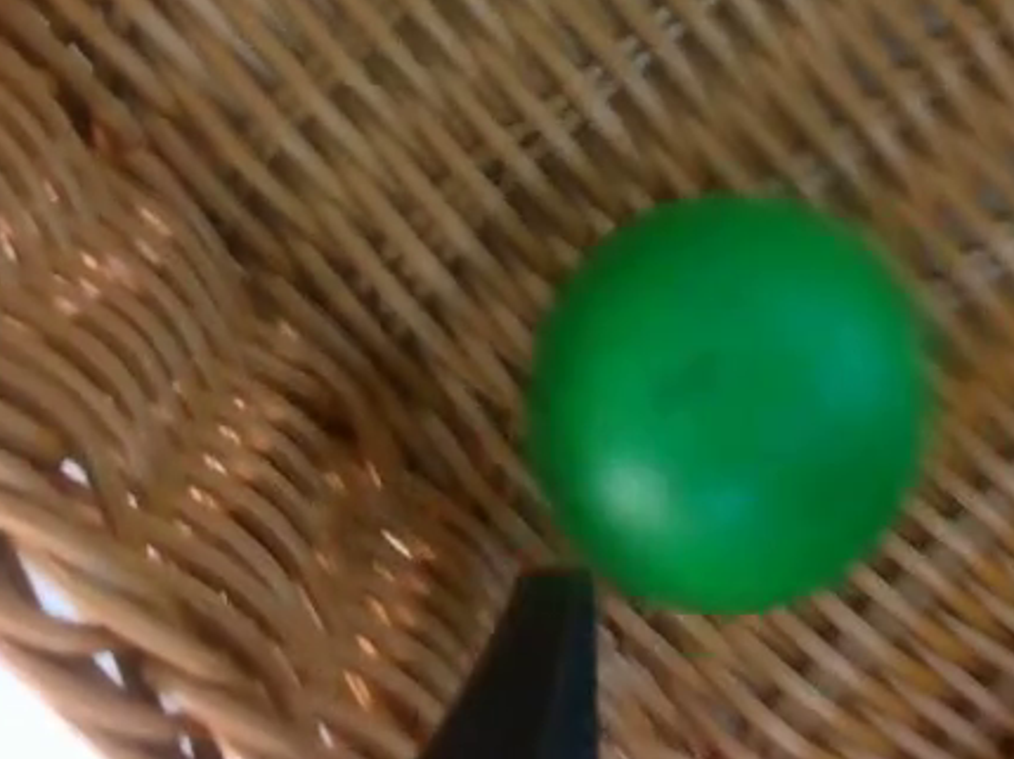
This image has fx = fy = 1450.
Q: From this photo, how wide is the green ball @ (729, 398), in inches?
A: 1.8 inches
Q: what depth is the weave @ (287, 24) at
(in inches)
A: I'd estimate 6.7 inches.
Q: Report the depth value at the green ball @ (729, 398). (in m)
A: About 0.149 metres.
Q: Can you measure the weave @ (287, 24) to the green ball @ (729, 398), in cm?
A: I get 6.8 centimetres.
